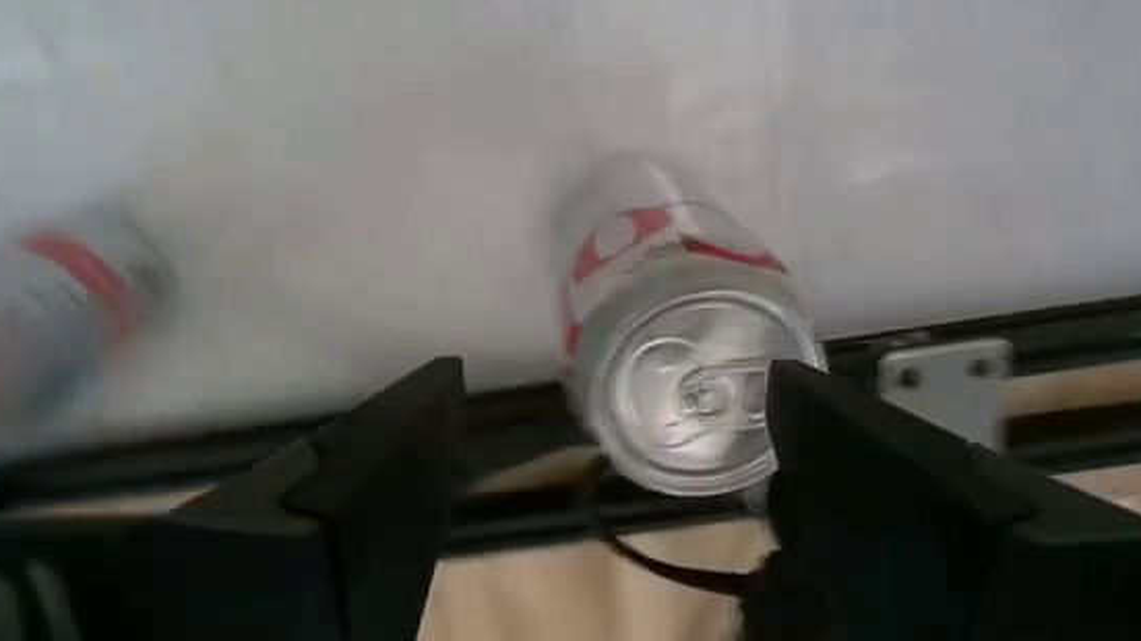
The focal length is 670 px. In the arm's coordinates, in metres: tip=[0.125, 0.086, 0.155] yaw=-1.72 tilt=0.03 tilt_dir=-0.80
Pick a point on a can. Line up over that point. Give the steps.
Can: pixel (681, 313)
Going straight down, the gripper lands at: (582, 241)
Gap right in the picture ~ 0.021 m
Gap up in the picture ~ -0.005 m
Picture right, in the arm's axes = (cos(yaw), sin(yaw)) = (cos(-1.72), sin(-1.72)) = (-0.149, -0.989)
Picture up, in the arm's axes = (-sin(yaw), cos(yaw)) = (0.989, -0.149)
Move = gap right * picture right + gap up * picture up = 0.021 * (-0.149, -0.989) + (-0.005) * (0.989, -0.149) = (-0.008, -0.020) m
New position = tip + move = (0.125, 0.086) + (-0.008, -0.020) = (0.117, 0.066) m
Distance to move = sqrt((-0.008)**2 + (-0.020)**2) = 0.022 m
Lined up before the move (within 0.02 m)? 0.022 >= 0.02, so no
